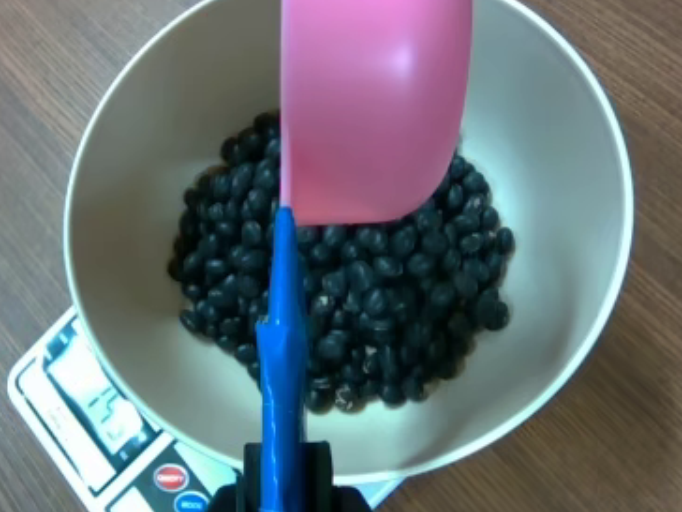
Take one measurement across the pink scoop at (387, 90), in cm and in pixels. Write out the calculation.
Physical size ≈ 3.6 cm
Edge pixels: (281, 90), (465, 90)
Size in the image = 465 - 281 = 184 px
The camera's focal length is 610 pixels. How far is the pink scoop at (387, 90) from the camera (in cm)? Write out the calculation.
Depth = focal length × physical size / size in the image = 610 × 3.6 / 184 = 11.9 cm
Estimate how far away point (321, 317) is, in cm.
21.6
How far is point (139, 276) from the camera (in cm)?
22.0
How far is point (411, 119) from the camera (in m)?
0.118
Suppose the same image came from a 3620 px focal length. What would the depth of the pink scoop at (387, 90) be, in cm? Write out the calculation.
Depth = focal length × physical size / size in the image = 3620 × 3.6 / 184 = 70.8 cm
